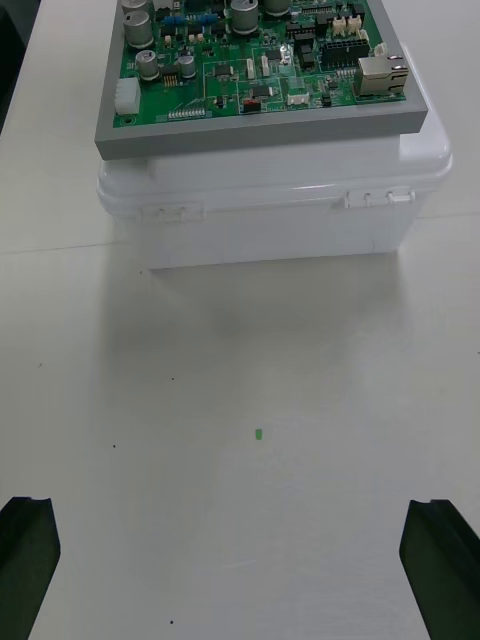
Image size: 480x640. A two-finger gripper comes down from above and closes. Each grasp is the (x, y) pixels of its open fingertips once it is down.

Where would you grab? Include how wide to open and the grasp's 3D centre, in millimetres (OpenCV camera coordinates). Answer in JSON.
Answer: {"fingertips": [[369, 49], [396, 118]], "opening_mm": 64, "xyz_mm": [87, -140, 228]}

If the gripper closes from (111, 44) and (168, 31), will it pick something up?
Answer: Yes

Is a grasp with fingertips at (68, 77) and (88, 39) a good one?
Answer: No

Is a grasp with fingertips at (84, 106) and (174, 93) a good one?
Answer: Yes

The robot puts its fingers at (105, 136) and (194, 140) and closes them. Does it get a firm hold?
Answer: No

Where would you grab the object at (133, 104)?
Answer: [[103, 101], [156, 97]]

